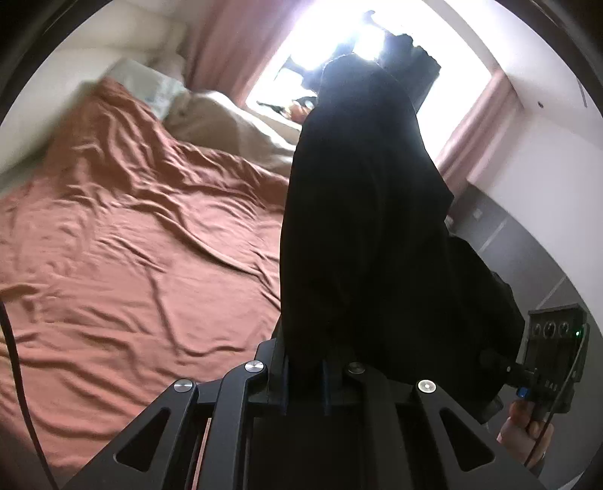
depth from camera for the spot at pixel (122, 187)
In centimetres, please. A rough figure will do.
Approximately 47 centimetres.

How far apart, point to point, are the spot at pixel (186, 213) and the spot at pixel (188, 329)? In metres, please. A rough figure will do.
Approximately 0.34 metres.

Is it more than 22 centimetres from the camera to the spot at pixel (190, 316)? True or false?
True.

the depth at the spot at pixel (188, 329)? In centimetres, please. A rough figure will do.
Approximately 35 centimetres.

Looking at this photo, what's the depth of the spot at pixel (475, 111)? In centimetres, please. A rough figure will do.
Approximately 116 centimetres.

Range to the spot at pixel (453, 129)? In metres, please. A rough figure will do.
Approximately 1.36 metres.

